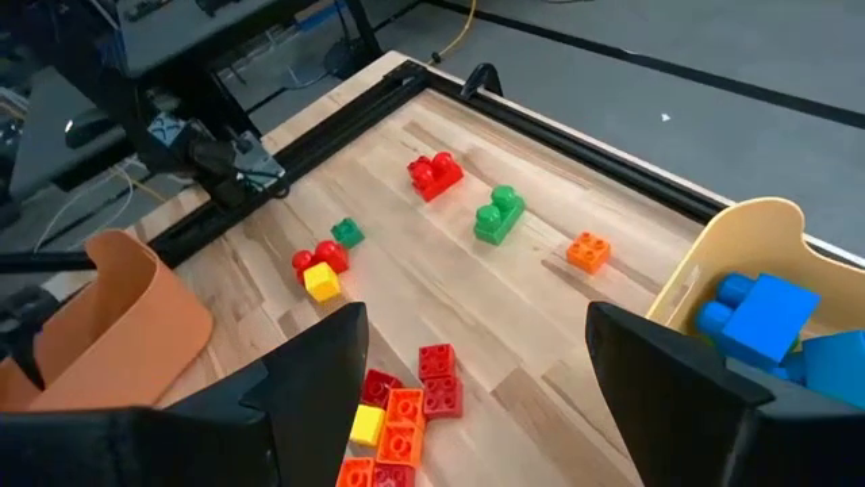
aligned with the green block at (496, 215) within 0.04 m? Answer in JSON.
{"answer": false}
